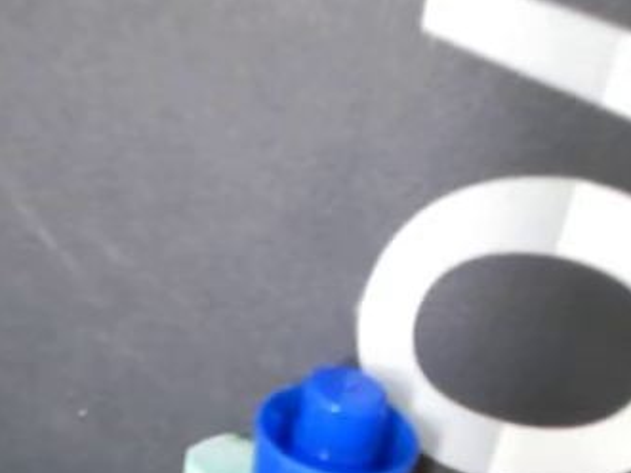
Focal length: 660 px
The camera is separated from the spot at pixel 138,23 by 73 mm.
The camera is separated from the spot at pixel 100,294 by 83 mm.
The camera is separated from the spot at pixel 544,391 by 74 mm.
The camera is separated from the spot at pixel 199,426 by 85 mm.
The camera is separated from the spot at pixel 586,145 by 67 mm.
